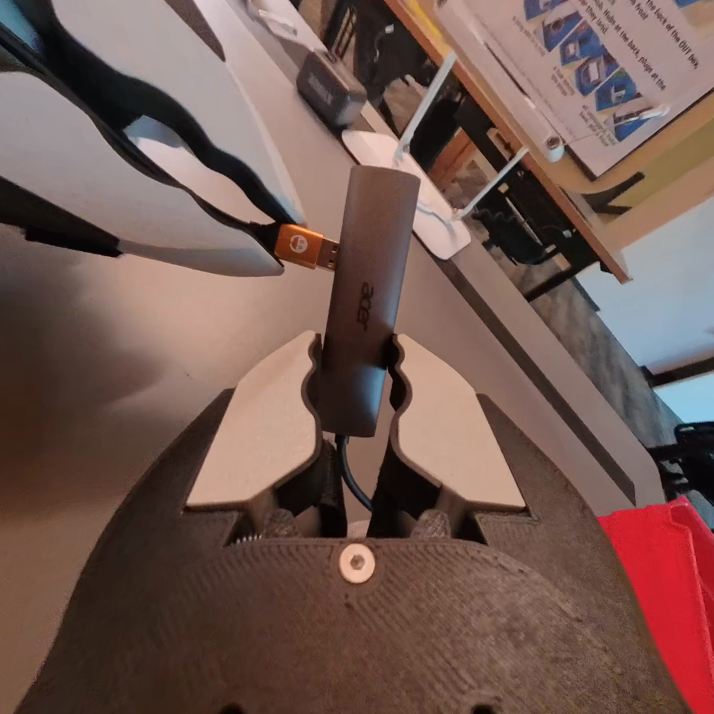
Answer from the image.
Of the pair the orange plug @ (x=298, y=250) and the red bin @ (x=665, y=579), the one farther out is the red bin.
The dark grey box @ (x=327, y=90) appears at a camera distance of 37.4 cm.
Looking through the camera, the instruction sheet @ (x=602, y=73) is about 29.0 cm away.
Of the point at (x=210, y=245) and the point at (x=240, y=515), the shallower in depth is the point at (x=240, y=515).
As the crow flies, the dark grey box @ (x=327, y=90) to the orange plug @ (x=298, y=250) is 38.4 cm.
